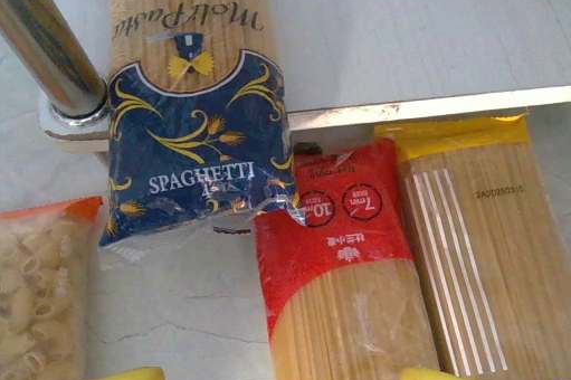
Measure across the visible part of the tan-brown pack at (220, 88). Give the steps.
Real span: about 7.5 cm
Edges: (107, 102), (283, 81)
Apparent span = sqrt((283 - 107)^2 + (102 - 81)^2) = 177 px
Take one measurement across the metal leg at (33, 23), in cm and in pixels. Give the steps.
Real span: about 2.1 cm
Edges: (9, 43), (56, 7)
Apparent span = sqrt((56 - 9)^2 + (43 - 7)^2) = 59 px
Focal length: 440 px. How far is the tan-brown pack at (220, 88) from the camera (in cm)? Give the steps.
Depth = focal length * real span / apparent span = 440 * 7.5 / 177 = 18.6 cm
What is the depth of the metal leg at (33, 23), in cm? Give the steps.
Depth = focal length * real span / apparent span = 440 * 2.1 / 59 = 15.7 cm
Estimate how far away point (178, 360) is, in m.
0.23
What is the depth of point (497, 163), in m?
0.24
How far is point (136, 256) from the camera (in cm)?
16.7
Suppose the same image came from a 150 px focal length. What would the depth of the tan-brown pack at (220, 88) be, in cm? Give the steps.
Depth = focal length * real span / apparent span = 150 * 7.5 / 177 = 6.4 cm
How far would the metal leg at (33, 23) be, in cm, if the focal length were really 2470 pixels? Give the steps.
Depth = focal length * real span / apparent span = 2470 * 2.1 / 59 = 87.9 cm
